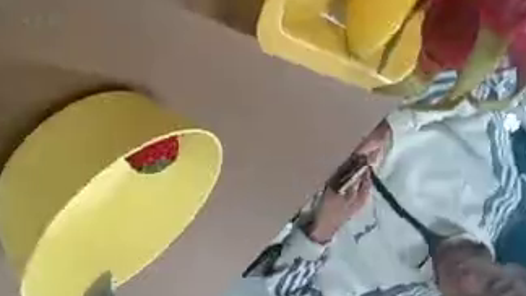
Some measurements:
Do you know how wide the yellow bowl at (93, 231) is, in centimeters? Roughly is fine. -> 10 centimeters
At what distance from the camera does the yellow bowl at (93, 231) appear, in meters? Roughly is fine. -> 0.34 meters
